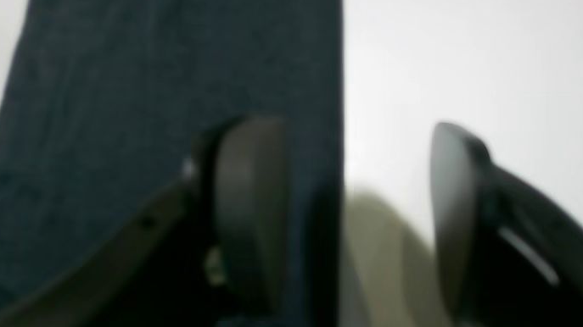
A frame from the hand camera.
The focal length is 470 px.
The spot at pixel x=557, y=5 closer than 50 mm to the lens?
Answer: No.
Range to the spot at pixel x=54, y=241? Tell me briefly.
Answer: Estimated at 169 mm.
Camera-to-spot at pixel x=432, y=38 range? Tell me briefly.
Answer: About 137 mm.
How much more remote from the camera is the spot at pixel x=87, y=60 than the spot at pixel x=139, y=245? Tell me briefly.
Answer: The spot at pixel x=87, y=60 sits 128 mm further back.
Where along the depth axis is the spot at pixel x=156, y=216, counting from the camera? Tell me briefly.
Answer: Roughly 87 mm.
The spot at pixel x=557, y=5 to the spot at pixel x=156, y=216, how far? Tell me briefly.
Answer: Approximately 117 mm.
